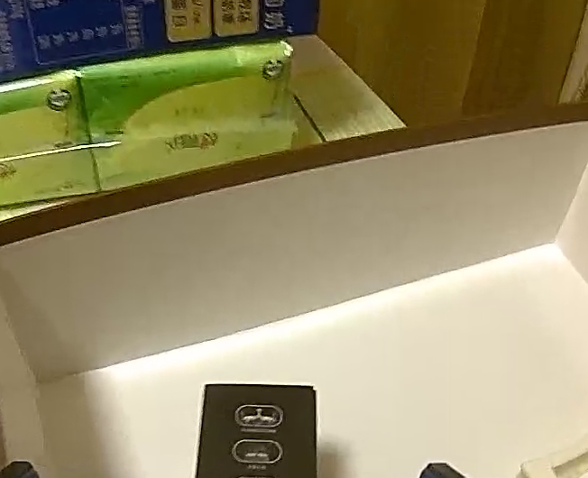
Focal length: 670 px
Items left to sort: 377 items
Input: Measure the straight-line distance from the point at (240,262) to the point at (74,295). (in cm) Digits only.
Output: 8.1
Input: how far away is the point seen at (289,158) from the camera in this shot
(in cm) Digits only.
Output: 29.3
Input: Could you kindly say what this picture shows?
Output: It shows a black box-like item in a white, brown-rimmed compartment, with green and blue packages beyond the rim.
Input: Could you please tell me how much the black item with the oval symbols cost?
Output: Can't tell from the photo.
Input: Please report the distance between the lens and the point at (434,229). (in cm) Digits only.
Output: 36.4
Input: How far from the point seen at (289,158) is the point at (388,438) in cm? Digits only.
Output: 14.5
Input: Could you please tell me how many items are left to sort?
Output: There are 377 items left to sort.
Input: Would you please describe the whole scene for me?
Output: A black box-shaped item with pale oval symbols stands inside a white-lined container or drawer with a brown rim. Beyond the rim are green and yellow-green packages, with a blue package bearing printed characters behind them. Dark tips, likely of a gripper, poke in at the bottom edge.
